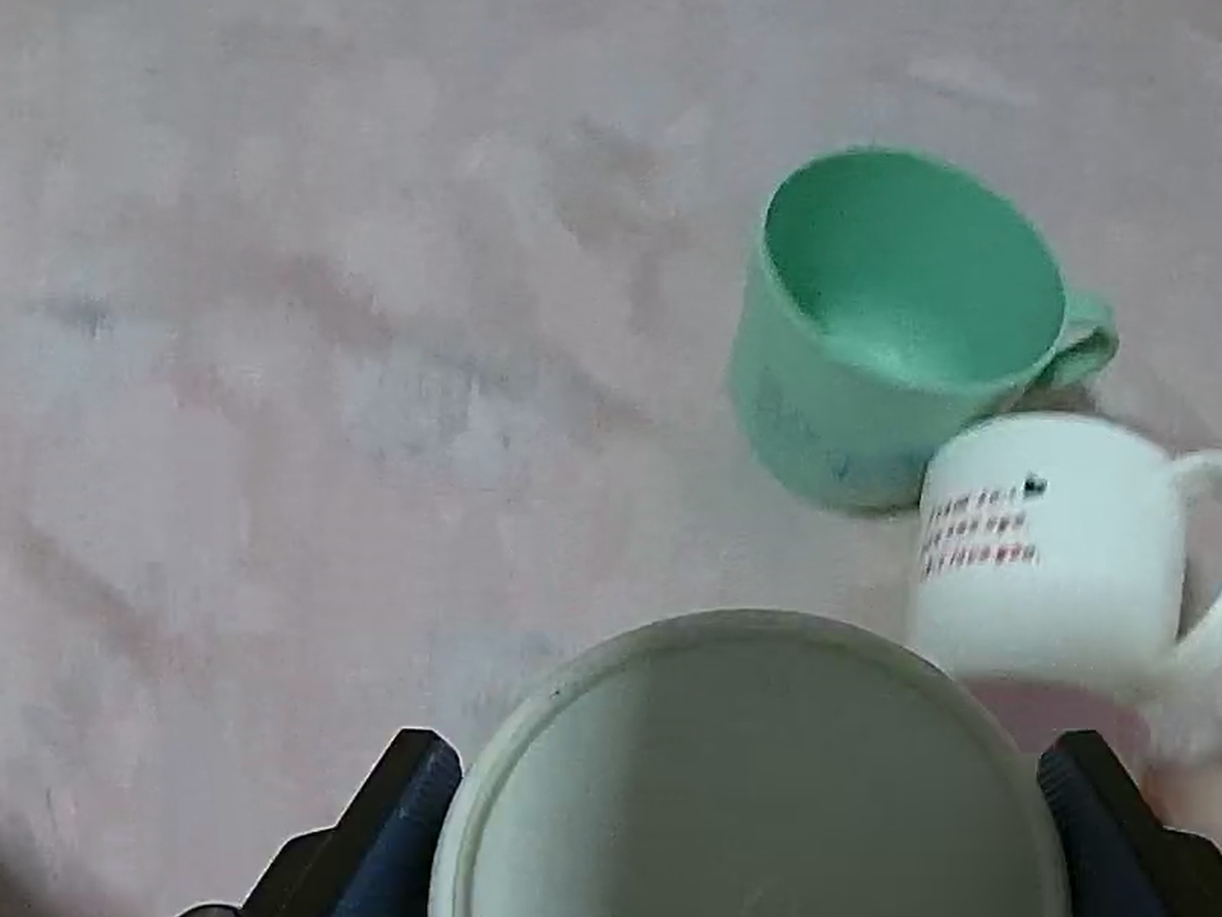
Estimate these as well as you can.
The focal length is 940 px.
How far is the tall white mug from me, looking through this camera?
Approx. 222 mm
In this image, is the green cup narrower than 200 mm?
Yes
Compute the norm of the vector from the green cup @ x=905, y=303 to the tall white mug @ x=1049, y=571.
Approx. 121 mm
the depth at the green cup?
Approx. 307 mm
